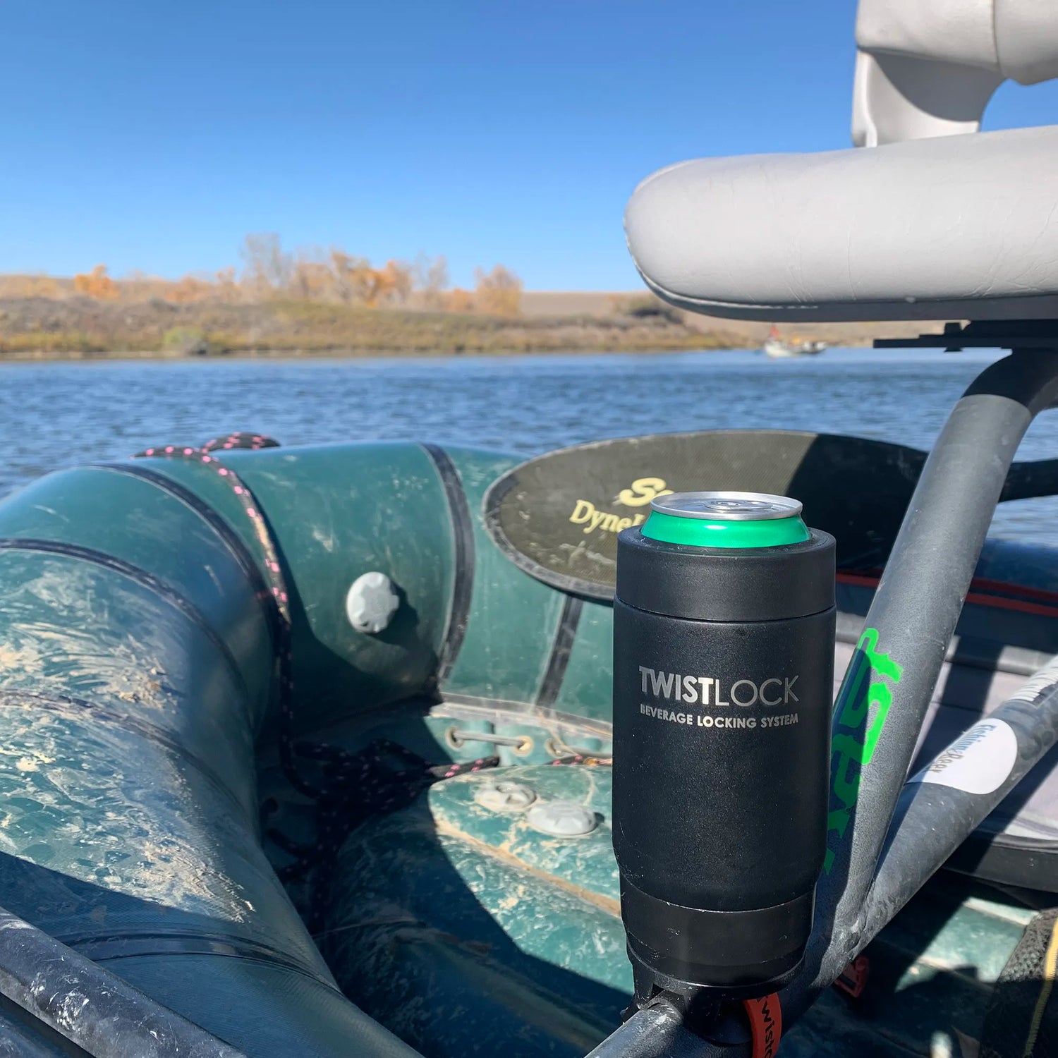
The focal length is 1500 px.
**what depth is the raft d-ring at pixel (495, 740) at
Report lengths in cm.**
~127.7cm

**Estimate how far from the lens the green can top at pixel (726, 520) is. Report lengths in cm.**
~53.3cm

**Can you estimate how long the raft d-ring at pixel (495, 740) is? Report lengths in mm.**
~75mm

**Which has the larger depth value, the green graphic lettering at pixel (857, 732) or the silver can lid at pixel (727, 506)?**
The green graphic lettering

